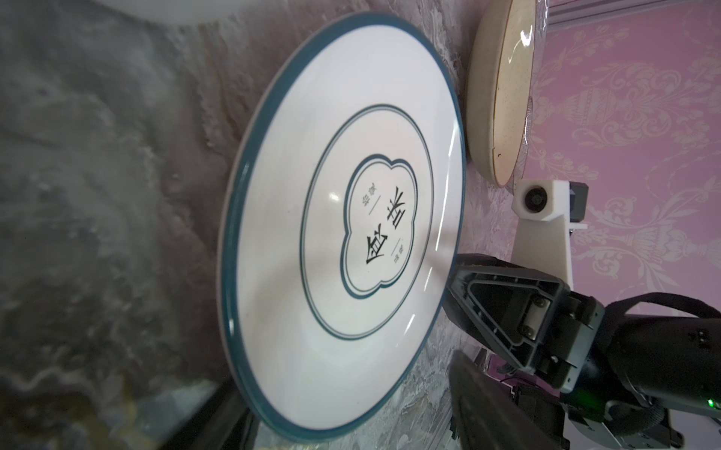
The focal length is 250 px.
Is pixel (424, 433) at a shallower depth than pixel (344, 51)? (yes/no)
no

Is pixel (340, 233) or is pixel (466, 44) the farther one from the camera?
pixel (466, 44)

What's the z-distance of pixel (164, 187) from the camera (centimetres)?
6.5 centimeters

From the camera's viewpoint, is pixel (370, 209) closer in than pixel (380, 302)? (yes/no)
yes

